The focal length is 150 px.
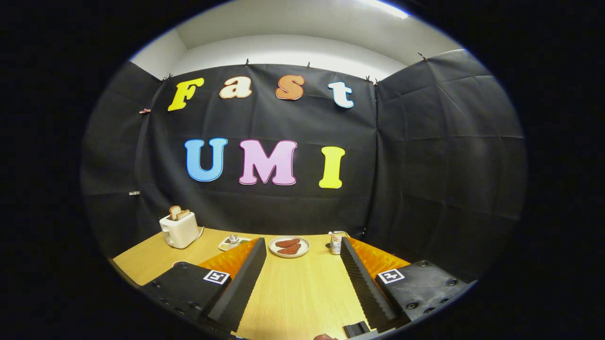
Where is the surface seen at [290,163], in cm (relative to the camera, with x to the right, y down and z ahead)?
(-8.9, -8.6, 91.9)

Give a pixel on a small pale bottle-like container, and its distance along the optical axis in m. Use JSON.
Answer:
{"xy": [335, 242], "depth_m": 0.623}

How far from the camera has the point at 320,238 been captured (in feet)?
2.602

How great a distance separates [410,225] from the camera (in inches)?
26.54

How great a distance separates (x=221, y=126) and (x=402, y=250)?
1411mm

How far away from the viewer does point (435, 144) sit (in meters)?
0.566

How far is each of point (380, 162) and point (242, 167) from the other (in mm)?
898

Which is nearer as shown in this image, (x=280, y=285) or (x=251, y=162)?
(x=280, y=285)

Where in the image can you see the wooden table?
(298, 293)

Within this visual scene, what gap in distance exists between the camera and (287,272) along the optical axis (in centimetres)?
48.1

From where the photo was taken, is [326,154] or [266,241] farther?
[326,154]

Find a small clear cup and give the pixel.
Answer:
(232, 239)

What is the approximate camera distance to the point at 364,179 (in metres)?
1.002

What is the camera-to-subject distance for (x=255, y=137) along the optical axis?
0.878 m

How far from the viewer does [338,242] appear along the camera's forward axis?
0.621 metres

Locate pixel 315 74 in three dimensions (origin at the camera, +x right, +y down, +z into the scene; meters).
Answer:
(0.068, -0.873, 0.922)

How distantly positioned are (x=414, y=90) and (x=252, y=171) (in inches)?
46.02

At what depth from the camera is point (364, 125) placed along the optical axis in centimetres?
99.3

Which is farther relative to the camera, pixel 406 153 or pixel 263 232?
pixel 263 232

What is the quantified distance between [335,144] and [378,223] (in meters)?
0.678
